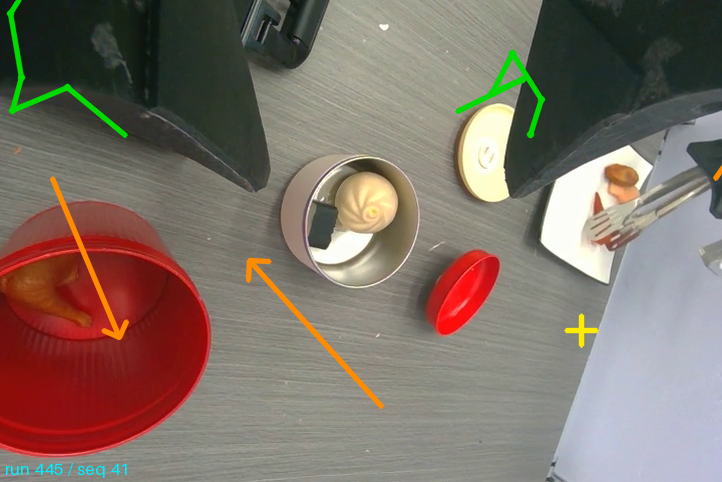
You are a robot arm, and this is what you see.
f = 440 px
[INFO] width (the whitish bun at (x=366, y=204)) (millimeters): 61
